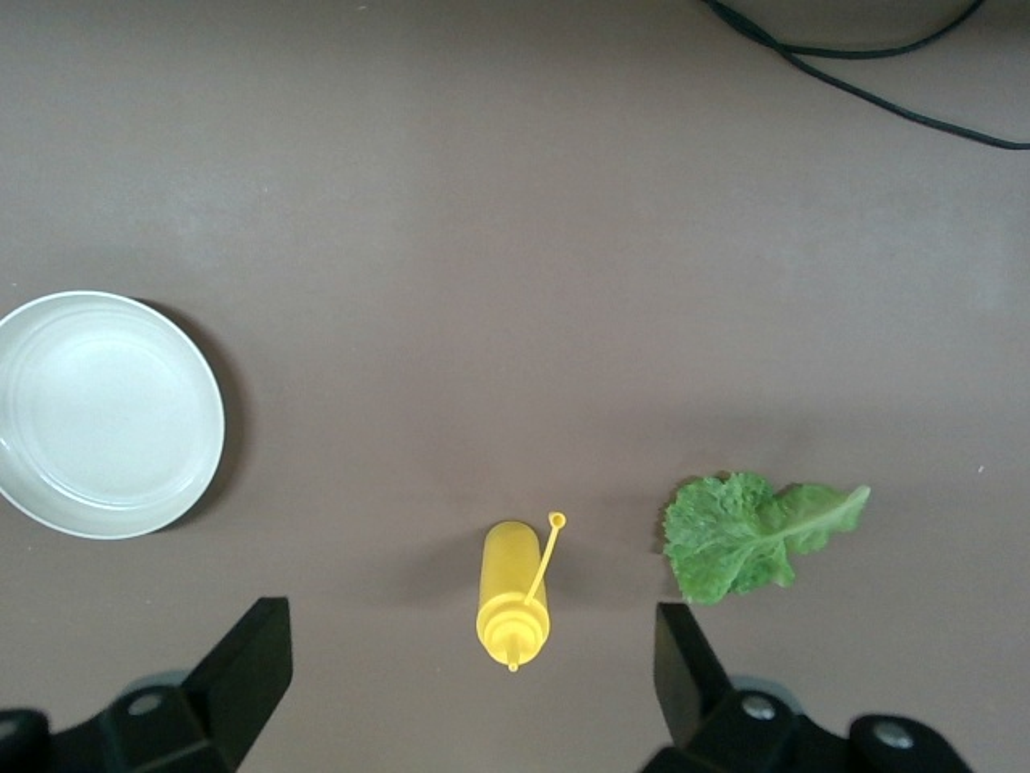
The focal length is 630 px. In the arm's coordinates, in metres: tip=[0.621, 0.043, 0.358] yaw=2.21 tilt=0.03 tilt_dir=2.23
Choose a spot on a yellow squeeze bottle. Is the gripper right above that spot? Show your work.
Yellow squeeze bottle: pixel (512, 620)
Going straight down, the gripper lands at: (491, 410)
Error right in the picture ≈ 0.013 m
Error up in the picture ≈ -0.113 m
Picture right, in the arm's axes = (cos(yaw), sin(yaw)) = (cos(2.21), sin(2.21)) = (-0.597, 0.803)
Picture up, in the arm's axes = (-sin(yaw), cos(yaw)) = (-0.803, -0.597)
Move = error right × picture right + error up × picture up = 0.013 × (-0.597, 0.803) + (-0.113) × (-0.803, -0.597) = (0.083, 0.078) m
Goal = tip + move = (0.621, 0.043) + (0.083, 0.078) = (0.704, 0.121) m
Distance to move = √(0.083² + 0.078²) = 0.114 m
Lined up (within 0.02 m)? 0.114 ≥ 0.02, so no
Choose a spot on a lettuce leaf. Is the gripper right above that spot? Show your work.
Lettuce leaf: pixel (731, 530)
Going straight down, the gripper lands at: (491, 410)
Error right in the picture ≈ 0.202 m
Error up in the picture ≈ -0.103 m
Picture right, in the arm's axes = (cos(yaw), sin(yaw)) = (cos(2.21), sin(2.21)) = (-0.597, 0.803)
Picture up, in the arm's axes = (-sin(yaw), cos(yaw)) = (-0.803, -0.597)
Move = error right × picture right + error up × picture up = 0.202 × (-0.597, 0.803) + (-0.103) × (-0.803, -0.597) = (-0.038, 0.224) m
Goal = tip + move = (0.621, 0.043) + (-0.038, 0.224) = (0.583, 0.267) m
Distance to move = √((-0.038)² + 0.224²) = 0.227 m
Lined up (within 0.02 m)? 0.227 ≥ 0.02, so no
